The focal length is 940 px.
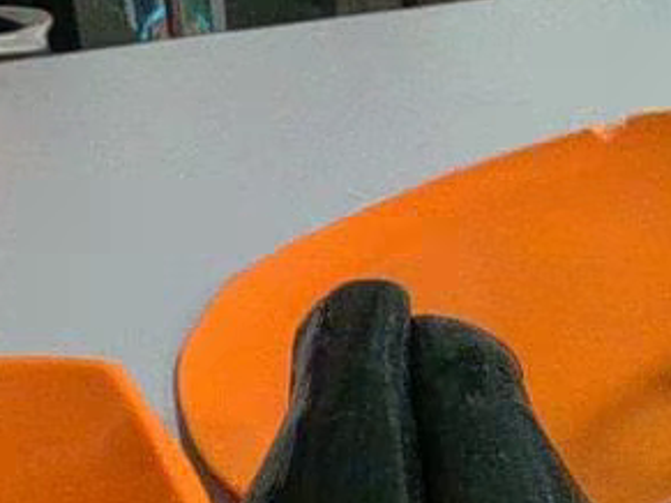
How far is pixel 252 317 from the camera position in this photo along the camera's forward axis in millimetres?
358

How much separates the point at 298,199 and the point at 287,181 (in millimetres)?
25

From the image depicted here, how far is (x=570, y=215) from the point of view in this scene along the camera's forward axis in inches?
14.68

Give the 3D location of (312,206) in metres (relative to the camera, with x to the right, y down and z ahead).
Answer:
(-0.011, -0.022, 0.457)

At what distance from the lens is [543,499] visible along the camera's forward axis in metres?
0.065

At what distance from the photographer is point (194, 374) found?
32.7 centimetres

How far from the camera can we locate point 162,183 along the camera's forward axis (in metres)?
0.490

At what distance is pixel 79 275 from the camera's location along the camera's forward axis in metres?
0.405

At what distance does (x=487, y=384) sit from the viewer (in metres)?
0.077

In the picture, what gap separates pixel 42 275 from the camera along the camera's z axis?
0.407m

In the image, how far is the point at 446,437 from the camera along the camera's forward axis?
71 millimetres

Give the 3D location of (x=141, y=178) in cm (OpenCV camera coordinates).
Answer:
(-10.2, -3.8, 49.4)

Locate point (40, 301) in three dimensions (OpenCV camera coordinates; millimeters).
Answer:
(-123, 21, 386)
